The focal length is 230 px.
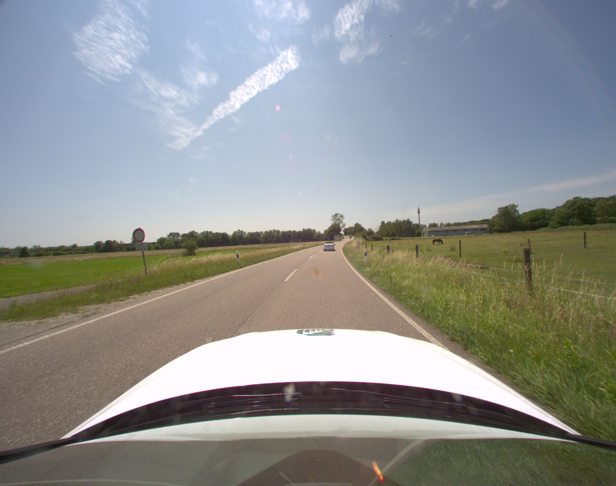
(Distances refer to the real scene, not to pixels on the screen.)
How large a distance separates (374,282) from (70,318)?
8.30m

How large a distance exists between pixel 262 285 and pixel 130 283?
475cm

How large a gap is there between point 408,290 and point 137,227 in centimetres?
1071

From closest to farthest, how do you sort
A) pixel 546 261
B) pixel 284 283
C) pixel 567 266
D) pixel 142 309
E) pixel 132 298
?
1. pixel 142 309
2. pixel 132 298
3. pixel 284 283
4. pixel 567 266
5. pixel 546 261

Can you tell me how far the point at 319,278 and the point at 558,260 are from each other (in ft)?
52.0

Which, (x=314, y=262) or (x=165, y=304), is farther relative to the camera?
(x=314, y=262)

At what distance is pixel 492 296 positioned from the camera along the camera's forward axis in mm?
5005

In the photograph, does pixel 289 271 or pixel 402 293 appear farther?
pixel 289 271

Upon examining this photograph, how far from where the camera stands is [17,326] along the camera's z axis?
461cm

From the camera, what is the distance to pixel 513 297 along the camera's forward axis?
451 centimetres

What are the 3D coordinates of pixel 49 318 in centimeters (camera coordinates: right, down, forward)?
(-599, 172, 525)

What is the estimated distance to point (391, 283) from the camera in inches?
289

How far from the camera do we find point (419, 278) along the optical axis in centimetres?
797

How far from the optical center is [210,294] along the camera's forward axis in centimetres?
693

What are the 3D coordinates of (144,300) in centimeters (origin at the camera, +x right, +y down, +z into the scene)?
(-462, 159, 633)

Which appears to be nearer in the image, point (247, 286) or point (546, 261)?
point (247, 286)

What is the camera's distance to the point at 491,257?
721 inches

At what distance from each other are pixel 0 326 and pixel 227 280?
5537 mm

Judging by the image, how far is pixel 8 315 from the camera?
5642mm

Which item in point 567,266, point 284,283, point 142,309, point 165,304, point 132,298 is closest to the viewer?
point 142,309

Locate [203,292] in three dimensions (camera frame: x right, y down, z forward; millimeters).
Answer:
(-3376, 1574, 7145)

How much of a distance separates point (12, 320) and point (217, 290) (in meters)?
4.40

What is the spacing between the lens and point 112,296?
7041 mm
